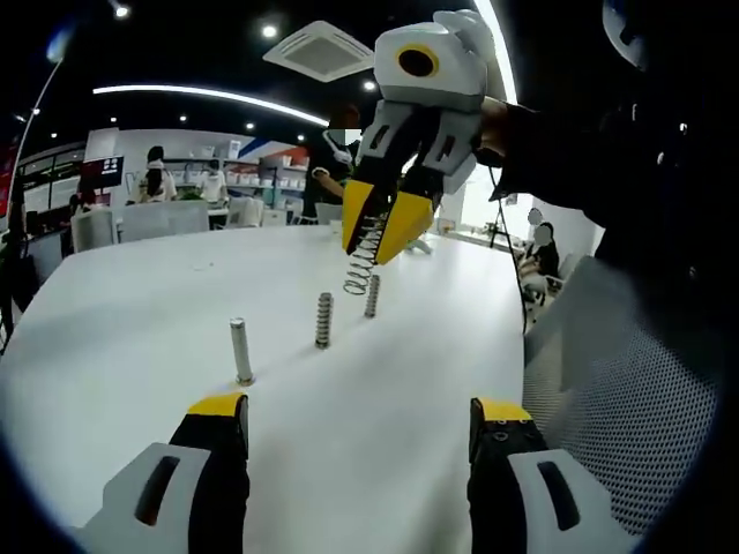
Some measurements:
Q1. The spot at pixel <336, 354> is how far from the camera?
A1. 240 millimeters

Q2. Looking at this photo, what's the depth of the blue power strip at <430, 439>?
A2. Not in view

Q3. Which is closest to the camera between the spot at pixel <402, 335> and the spot at pixel <226, 350>?
A3. The spot at pixel <226, 350>

